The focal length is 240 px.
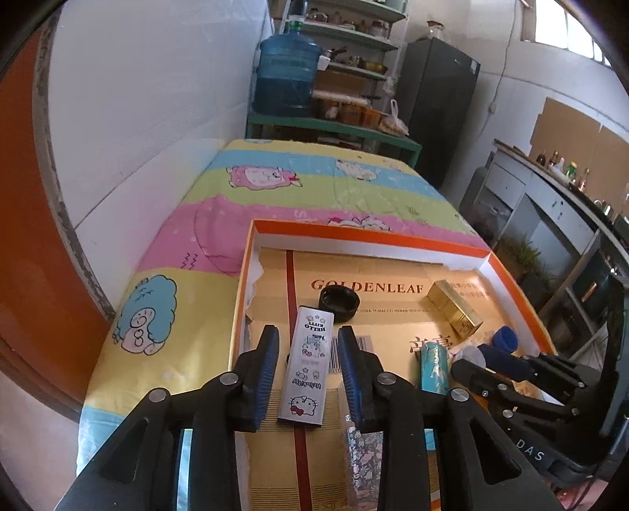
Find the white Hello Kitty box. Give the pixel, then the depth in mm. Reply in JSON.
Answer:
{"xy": [308, 368], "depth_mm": 134}

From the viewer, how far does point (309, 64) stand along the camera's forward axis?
0.750 metres

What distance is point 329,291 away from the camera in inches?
7.23

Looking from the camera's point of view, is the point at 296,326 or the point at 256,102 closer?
the point at 296,326

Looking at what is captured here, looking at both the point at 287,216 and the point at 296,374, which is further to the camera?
the point at 287,216

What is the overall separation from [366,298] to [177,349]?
0.503 ft

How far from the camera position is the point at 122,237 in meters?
0.163

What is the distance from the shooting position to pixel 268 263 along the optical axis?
0.702 ft

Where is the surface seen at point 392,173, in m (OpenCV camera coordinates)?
(0.191, -0.221, 0.508)

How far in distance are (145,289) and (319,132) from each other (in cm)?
179.4

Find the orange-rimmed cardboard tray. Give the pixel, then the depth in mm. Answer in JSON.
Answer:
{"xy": [366, 235], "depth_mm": 227}

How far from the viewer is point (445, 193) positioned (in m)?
2.107

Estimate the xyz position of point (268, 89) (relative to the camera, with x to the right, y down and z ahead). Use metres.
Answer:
(-0.175, -0.763, 0.809)

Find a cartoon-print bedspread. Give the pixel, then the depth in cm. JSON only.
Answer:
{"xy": [275, 189], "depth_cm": 33.3}

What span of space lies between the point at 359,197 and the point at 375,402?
0.331m

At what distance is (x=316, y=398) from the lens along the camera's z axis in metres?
0.122

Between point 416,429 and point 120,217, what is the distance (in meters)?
0.233

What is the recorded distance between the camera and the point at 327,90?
897 mm

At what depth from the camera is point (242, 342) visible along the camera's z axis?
0.462 feet

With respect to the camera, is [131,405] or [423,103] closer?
[131,405]
